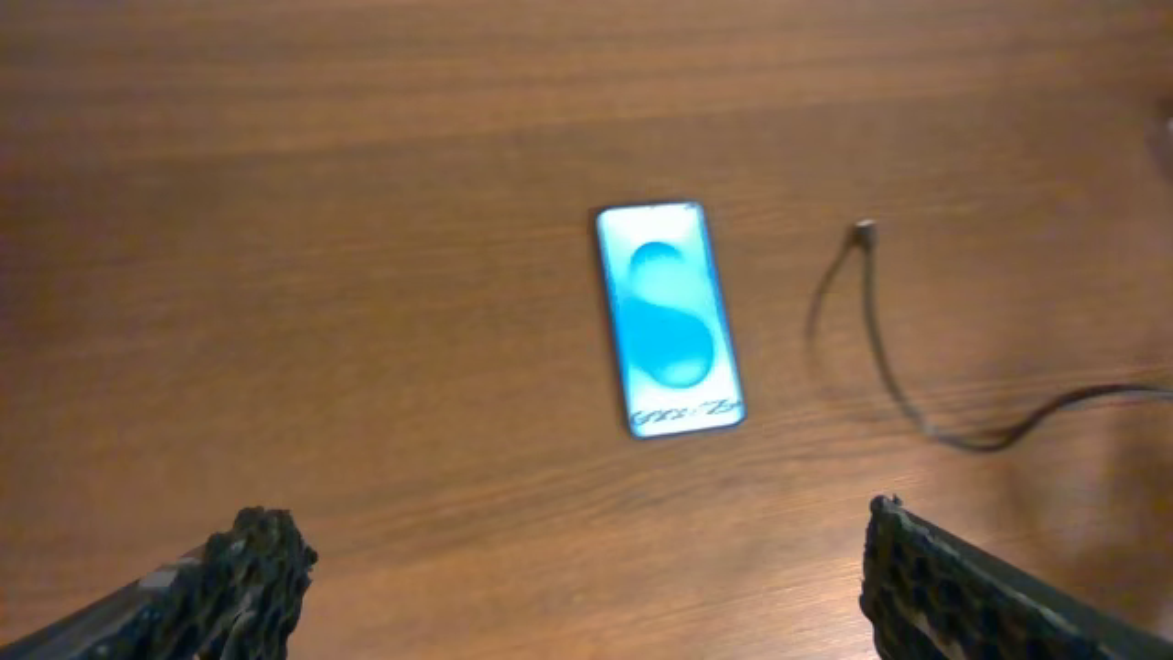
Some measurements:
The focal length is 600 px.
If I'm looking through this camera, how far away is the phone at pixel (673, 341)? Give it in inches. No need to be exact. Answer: Somewhere near 15 in.
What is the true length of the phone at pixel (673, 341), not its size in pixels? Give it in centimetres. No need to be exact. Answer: Roughly 16 cm at its longest.
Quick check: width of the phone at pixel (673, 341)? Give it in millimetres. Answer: Around 77 mm across.
